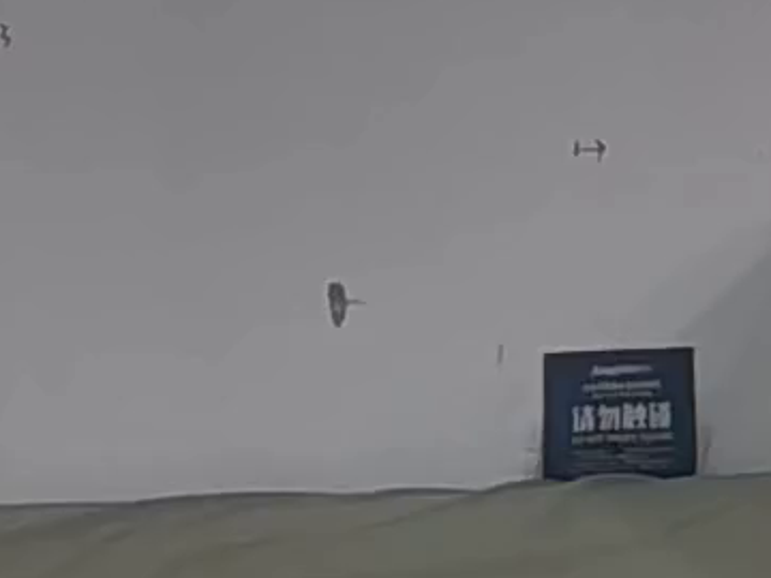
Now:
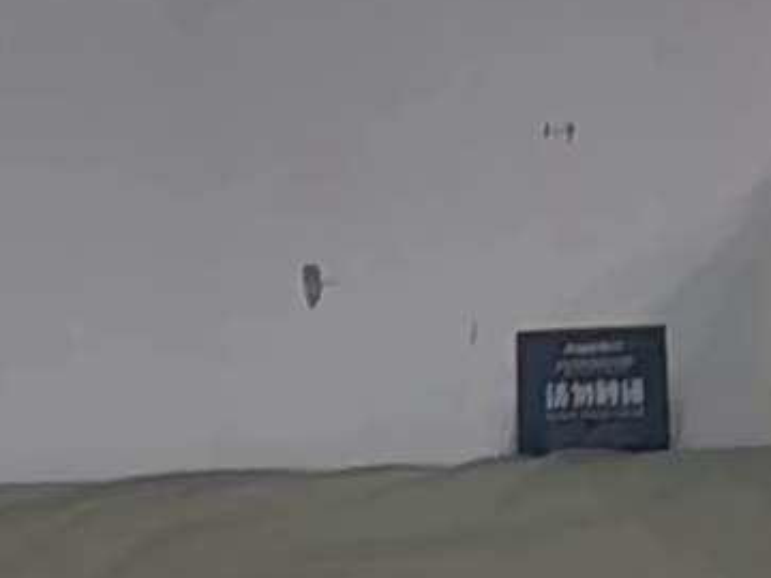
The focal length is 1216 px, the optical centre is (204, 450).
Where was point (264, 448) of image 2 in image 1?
[285, 468]
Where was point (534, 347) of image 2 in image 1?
[560, 369]
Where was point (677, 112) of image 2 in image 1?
[707, 130]
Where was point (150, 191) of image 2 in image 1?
[172, 206]
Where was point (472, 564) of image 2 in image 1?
out of view
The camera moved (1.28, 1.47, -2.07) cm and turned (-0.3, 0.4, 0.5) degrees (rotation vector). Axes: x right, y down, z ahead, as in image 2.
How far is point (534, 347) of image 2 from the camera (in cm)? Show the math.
Match in image 1: (560, 369)
Lens distortion: too large to triangulate
Depth by eye ≈ 126.7 cm
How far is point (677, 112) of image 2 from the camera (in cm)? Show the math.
Match in image 1: (707, 130)
Lens distortion: too large to triangulate
Depth by eye ≈ 121.4 cm
